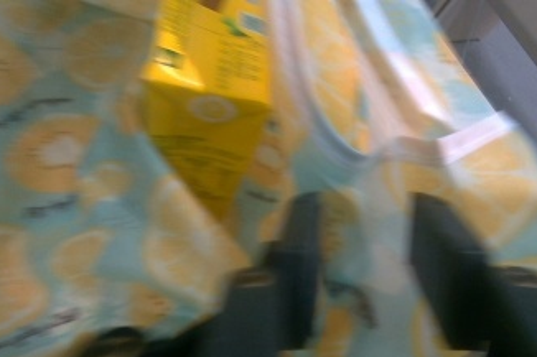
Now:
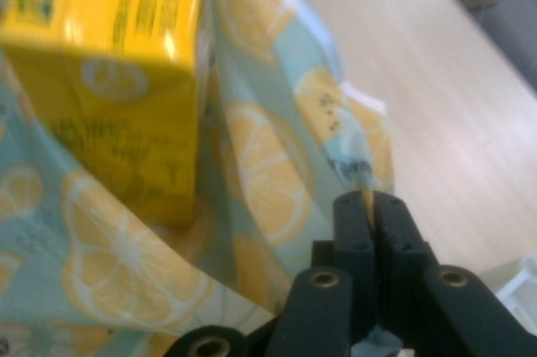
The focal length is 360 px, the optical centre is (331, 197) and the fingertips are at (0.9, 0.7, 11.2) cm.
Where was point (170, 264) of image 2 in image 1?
[228, 252]
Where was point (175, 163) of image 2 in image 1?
[232, 173]
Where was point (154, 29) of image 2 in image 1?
[244, 78]
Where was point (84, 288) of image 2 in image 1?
[158, 263]
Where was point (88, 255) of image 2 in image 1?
[163, 240]
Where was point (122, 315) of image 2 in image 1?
[186, 287]
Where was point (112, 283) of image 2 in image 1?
[182, 263]
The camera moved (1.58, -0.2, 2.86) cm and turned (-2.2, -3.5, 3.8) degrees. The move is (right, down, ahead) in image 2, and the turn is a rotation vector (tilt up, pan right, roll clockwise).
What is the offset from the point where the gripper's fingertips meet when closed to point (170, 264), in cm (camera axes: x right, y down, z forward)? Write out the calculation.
Match in image 1: (228, 252)
Lens distortion: small
Corrected for the turn = (228, 252) rotated by (2.2, 3.5, -3.8) degrees = (255, 243)
Disparity in x = 255 - 170 = 85 px
Pixels from centre = 255 - 331 = -76 px
Depth = (focal length * move right - pixels from centre * move ahead) / disparity = (360 * 1.58 - (-76) * 2.86) / 85 = (568.8 - (-217.36)) / 85 = 786.16 / 85 = 9.2 cm
Right of the camera = (x - centre x) * depth / focal length = (170 - 331) * 9.2 / 360 = -4.1 cm
Down from the camera = (y - centre y) * depth / focal length = (264 - 197) * 9.2 / 360 = 1.7 cm
From the fingertips = (right, down, depth) - fingertips = (-4.1, 1.7, 9.2) - (0.9, 0.7, 11.2) = (-5.0, 1.0, -2.0) cm
Between the fingers? no
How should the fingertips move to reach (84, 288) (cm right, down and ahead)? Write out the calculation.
Match in image 1: (158, 263)
Lens distortion: small
Corrected for the turn = (158, 263) rotated by (2.2, 3.5, -3.8) degrees = (189, 257)
Disparity in x = 189 - 84 = 105 px
Pixels from centre = 189 - 331 = -142 px
Depth = (focal length * move right - pixels from centre * move ahead) / disparity = (360 * 1.58 - (-142) * 2.86) / 105 = (568.8 - (-406.12)) / 105 = 974.92 / 105 = 9.3 cm
Right of the camera = (x - centre x) * depth / focal length = (84 - 331) * 9.3 / 360 = -6.4 cm
Down from the camera = (y - centre y) * depth / focal length = (288 - 197) * 9.3 / 360 = 2.4 cm
From the fingertips = (right, down, depth) - fingertips = (-6.4, 2.4, 9.3) - (0.9, 0.7, 11.2) = (-7.3, 1.7, -1.9) cm
Between the fingers? no
